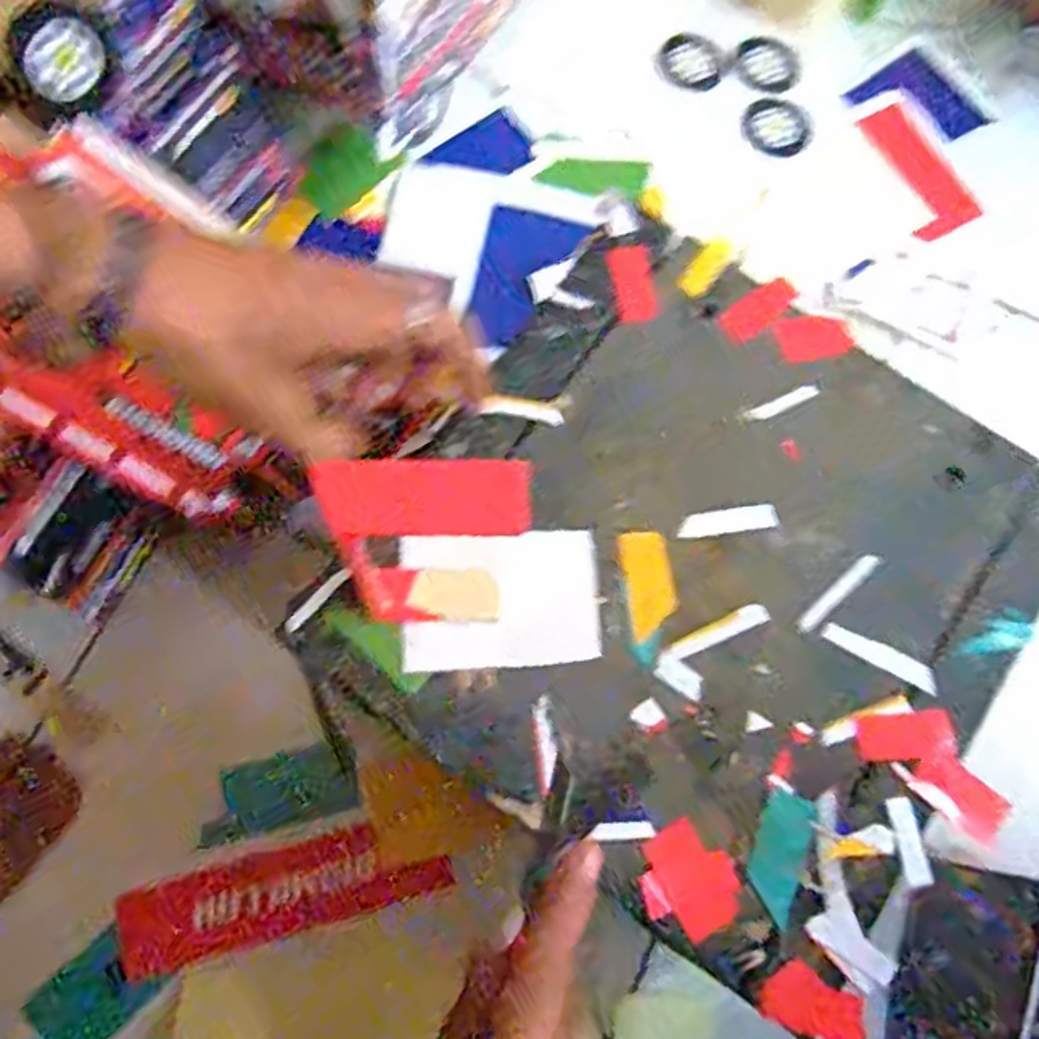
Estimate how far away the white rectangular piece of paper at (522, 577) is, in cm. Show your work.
Endpoints: (400, 629), (601, 629)
Actual size ≈ 8.8 cm
Apparent size = 601 - 400 = 201 px
Focal length ≈ 900 px
Depth = focal length * actual size / apparent size = 900 * 8.8 / 201 = 39.4 cm
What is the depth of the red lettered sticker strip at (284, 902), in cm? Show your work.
Endpoints: (120, 961), (450, 859)
Actual size ≈ 21.3 cm
Apparent size = sqrt((450 - 120)^2 + (961 - 859)^2) = 345 px
Depth = focal length * actual size / apparent size = 900 * 21.3 / 345 = 55.6 cm
